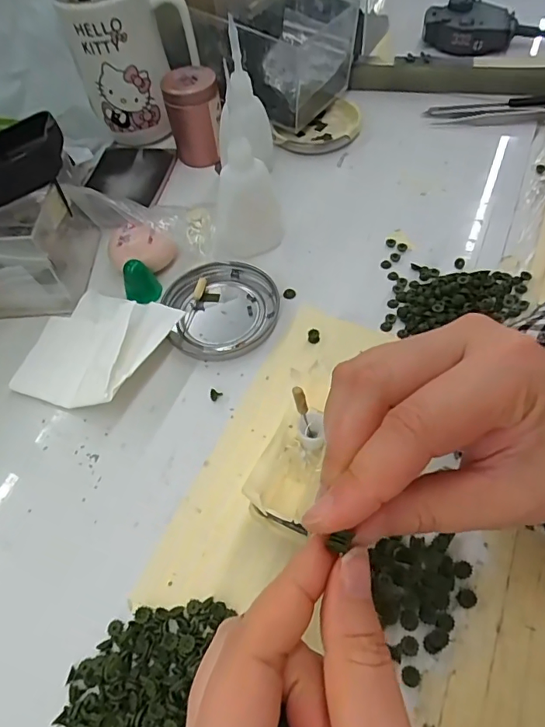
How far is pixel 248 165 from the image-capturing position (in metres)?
0.31

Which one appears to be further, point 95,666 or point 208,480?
point 208,480

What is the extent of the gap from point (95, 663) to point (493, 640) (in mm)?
177

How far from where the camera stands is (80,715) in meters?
0.21

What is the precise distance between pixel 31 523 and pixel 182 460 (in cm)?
8.6

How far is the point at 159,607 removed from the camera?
9.16 inches

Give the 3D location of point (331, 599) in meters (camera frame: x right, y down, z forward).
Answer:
(0.018, 0.071, 0.146)

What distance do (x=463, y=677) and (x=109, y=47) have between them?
1.536 ft

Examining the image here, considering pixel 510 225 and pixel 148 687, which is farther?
pixel 510 225

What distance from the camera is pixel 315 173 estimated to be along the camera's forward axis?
0.41 m

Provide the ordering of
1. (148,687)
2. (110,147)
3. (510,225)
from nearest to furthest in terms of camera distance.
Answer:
(148,687) < (510,225) < (110,147)

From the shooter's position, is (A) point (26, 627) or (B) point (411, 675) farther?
(A) point (26, 627)

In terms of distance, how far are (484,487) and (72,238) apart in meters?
0.35

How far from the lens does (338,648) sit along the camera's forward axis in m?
0.14

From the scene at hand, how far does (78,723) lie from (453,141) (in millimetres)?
468

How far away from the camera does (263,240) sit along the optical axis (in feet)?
1.14

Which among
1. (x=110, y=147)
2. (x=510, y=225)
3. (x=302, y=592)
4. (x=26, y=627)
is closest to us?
(x=302, y=592)

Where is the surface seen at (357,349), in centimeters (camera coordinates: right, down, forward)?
(5.4, -0.9, 31.0)

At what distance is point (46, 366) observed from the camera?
0.31m

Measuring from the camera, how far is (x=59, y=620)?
0.23m

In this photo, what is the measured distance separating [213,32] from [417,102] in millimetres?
194

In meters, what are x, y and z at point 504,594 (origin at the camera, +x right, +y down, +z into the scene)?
(0.106, 0.106, 0.223)

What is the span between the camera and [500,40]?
485mm
